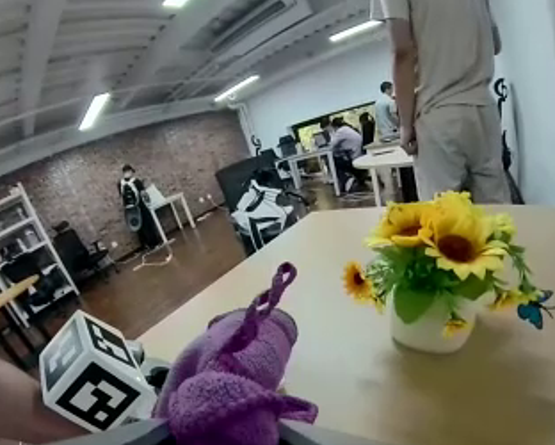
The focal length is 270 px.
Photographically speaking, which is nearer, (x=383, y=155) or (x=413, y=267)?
(x=413, y=267)

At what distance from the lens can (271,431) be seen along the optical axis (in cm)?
7.4

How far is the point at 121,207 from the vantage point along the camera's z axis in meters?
4.374

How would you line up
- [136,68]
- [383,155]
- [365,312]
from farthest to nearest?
[136,68], [383,155], [365,312]

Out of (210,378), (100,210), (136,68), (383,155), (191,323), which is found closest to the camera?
(210,378)

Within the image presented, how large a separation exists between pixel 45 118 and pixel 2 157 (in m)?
0.904

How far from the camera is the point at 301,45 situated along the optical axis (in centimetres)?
435.7

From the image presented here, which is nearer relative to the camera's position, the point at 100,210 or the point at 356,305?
the point at 356,305

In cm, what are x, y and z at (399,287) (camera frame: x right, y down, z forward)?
(12.6, 6.1, 26.3)

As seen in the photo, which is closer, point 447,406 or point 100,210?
point 447,406

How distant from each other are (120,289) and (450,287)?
346.3 centimetres

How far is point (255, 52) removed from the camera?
414.7cm

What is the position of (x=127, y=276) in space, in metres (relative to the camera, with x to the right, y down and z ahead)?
(-2.076, 0.684, 3.298)

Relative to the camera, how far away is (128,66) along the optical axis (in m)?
3.356

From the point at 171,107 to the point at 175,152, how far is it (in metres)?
0.872

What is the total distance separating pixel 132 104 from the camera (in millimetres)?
4294

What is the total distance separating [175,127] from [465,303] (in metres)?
5.826

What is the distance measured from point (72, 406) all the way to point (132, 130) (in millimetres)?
5452

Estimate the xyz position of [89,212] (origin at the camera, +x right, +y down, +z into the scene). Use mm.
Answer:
(-3135, -309, 3954)

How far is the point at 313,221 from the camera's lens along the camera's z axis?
907 mm

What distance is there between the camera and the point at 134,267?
3607 millimetres

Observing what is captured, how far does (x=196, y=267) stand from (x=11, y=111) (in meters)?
3.222

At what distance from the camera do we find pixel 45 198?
11.269ft
